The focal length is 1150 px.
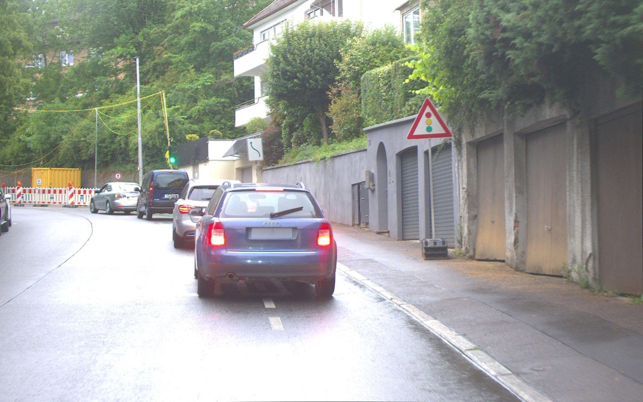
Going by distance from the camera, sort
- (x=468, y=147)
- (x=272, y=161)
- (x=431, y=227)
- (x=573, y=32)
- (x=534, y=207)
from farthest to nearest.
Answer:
(x=272, y=161) > (x=431, y=227) > (x=468, y=147) > (x=534, y=207) > (x=573, y=32)

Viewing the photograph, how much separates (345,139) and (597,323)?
1234 inches

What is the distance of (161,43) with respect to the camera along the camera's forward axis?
76360 millimetres

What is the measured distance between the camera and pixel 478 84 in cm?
1691

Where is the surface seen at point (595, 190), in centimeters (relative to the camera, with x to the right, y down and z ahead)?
(338, -8, 1403)

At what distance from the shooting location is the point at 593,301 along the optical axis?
1301 cm

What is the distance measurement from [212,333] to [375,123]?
23405 mm

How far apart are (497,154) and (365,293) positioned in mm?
5391

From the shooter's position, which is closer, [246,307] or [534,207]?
[246,307]

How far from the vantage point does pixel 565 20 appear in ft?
35.8

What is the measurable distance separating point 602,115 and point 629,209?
1330mm

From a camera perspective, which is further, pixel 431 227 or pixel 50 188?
pixel 50 188

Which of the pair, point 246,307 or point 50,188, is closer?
point 246,307

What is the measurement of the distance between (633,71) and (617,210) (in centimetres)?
341

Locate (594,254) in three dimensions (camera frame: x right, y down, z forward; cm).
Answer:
(337, 70, 1406)

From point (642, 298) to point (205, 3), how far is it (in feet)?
201

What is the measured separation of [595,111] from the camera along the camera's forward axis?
46.2 feet

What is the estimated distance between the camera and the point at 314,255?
13.6m

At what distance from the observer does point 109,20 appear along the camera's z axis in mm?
77867

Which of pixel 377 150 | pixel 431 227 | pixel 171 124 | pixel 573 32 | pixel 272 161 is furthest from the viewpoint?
pixel 171 124

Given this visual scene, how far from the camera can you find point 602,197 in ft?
45.6

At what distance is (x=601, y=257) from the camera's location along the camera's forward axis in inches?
547

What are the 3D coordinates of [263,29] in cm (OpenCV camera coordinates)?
(-313, -935, 6439)
